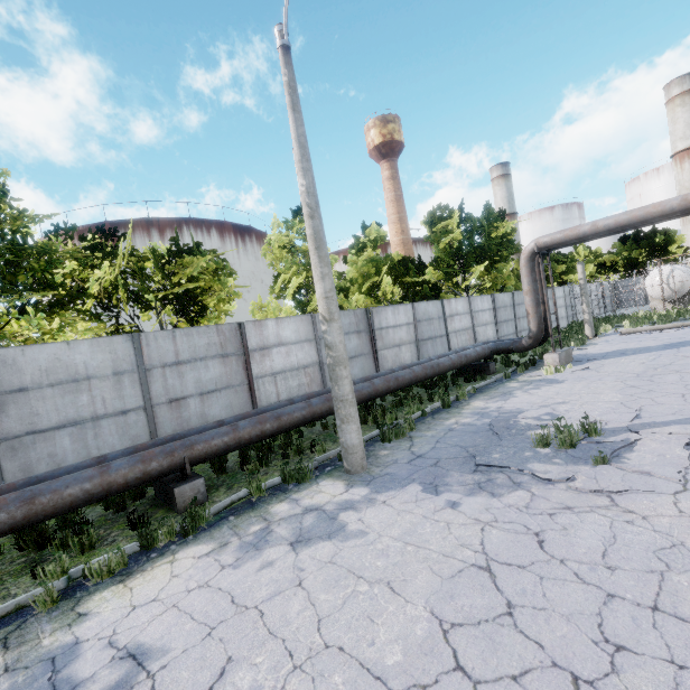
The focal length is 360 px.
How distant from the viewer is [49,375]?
7.95m

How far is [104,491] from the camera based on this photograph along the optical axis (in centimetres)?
603

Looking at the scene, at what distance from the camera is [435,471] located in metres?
6.72

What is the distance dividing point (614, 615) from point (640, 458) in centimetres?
370

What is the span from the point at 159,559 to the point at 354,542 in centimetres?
295

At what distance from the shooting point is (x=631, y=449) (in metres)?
6.11

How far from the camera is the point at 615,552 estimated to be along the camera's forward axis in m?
3.85

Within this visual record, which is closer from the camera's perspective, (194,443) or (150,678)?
(150,678)

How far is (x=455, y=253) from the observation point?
22505 mm

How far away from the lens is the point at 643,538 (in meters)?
3.99

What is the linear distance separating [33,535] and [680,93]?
11104cm

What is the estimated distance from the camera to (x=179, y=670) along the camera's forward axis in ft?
10.9

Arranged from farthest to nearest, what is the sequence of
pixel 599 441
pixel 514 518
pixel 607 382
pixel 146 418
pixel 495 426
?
pixel 607 382
pixel 146 418
pixel 495 426
pixel 599 441
pixel 514 518

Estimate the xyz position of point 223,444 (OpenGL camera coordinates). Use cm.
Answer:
(-251, -205, -742)

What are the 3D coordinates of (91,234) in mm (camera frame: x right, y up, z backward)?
(-8864, 3855, -12681)

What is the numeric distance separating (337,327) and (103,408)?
6059mm

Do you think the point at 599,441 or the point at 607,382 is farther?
the point at 607,382

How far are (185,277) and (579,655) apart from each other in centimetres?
1251

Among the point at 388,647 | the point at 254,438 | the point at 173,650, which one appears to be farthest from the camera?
the point at 254,438

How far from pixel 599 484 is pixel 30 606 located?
7.99 m

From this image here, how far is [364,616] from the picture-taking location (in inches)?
141

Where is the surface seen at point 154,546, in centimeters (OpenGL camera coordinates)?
(-303, -320, -569)

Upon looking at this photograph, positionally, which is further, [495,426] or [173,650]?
[495,426]
